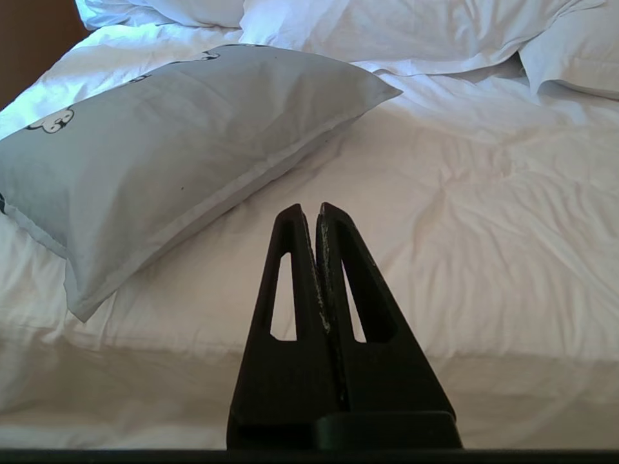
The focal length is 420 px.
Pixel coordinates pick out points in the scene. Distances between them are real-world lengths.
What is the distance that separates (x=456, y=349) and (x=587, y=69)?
2.300 ft

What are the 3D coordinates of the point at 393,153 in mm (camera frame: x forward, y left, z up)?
(731, -143, 135)

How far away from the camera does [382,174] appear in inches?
26.90

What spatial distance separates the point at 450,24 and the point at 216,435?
94.1cm

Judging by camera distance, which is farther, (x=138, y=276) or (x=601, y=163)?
(x=601, y=163)

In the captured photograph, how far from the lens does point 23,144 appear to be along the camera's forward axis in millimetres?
499

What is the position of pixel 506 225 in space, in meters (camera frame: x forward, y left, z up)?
(0.603, -0.276, 0.009)

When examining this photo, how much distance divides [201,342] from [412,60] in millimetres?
799

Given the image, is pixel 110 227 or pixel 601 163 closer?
pixel 110 227

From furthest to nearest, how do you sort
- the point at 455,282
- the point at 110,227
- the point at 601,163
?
the point at 601,163, the point at 455,282, the point at 110,227

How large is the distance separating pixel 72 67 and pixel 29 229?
656 millimetres

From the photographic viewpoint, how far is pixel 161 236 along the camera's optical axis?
44.3cm

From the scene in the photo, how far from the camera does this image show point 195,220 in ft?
1.560

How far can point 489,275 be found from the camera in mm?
536

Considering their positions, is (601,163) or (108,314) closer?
(108,314)

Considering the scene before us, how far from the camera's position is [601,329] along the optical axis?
1.631ft

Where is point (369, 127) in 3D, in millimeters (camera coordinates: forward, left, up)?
(794, -110, 196)

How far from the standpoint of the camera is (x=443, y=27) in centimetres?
93.9

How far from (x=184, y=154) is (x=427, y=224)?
1.128 feet

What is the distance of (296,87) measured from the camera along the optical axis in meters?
0.606

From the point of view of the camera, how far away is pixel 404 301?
1.657 feet

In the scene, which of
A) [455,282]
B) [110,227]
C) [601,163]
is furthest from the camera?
[601,163]

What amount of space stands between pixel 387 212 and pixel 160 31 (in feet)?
2.991
